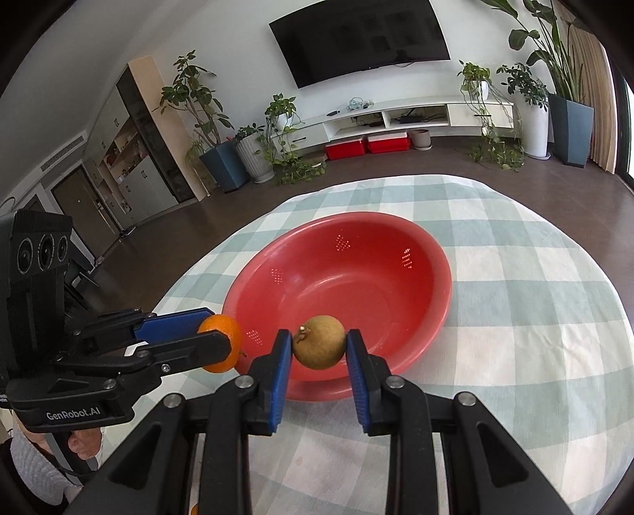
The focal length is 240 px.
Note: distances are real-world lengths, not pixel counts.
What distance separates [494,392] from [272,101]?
2.498 meters

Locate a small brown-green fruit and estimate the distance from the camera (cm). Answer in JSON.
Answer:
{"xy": [319, 347], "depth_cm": 11.0}

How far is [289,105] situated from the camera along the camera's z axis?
1747 millimetres

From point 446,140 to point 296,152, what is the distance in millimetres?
1322

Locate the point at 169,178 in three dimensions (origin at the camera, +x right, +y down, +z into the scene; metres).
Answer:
(-2.023, -1.326, 2.674)

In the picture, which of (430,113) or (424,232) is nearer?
(424,232)

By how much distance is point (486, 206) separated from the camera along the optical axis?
0.883 feet

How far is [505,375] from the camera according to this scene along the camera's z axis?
5.20 inches

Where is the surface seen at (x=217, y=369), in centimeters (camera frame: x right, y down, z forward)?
(-6.1, 5.7, 13.0)

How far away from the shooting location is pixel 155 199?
3090mm

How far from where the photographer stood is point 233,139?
2030 millimetres

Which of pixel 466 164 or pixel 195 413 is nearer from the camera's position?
pixel 195 413

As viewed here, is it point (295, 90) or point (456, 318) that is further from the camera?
point (295, 90)

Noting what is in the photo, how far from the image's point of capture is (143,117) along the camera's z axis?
1.999 meters

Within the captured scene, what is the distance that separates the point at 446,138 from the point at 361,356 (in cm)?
224.5

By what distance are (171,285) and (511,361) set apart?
184.9cm

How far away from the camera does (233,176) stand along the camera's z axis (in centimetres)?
228.8

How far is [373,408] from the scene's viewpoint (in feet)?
0.231
